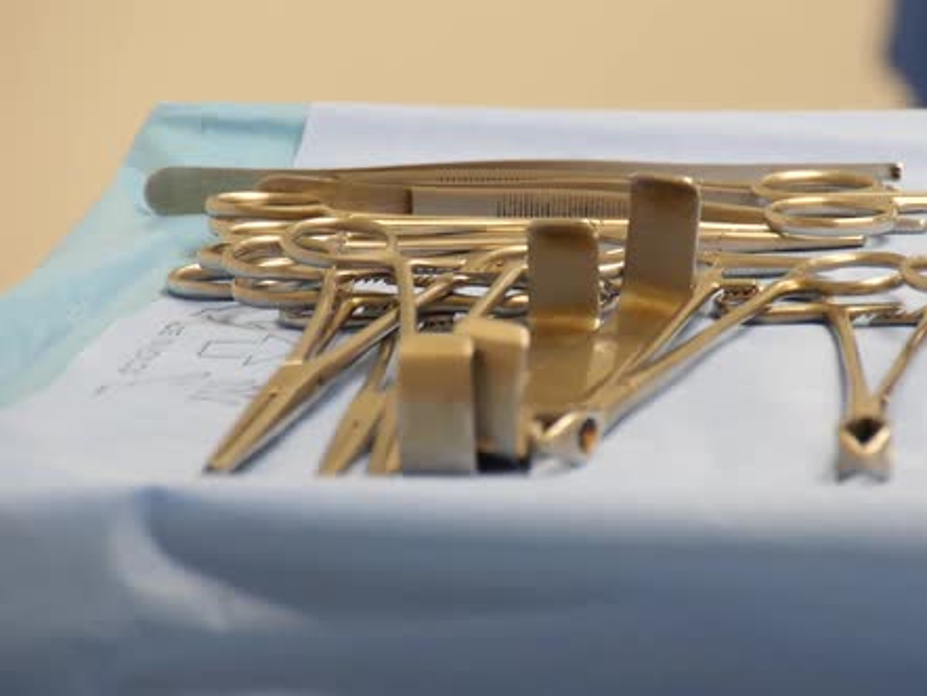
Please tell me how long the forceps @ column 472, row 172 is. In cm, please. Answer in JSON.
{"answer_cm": 18.0}
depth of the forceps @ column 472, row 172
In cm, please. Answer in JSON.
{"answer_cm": 52.8}
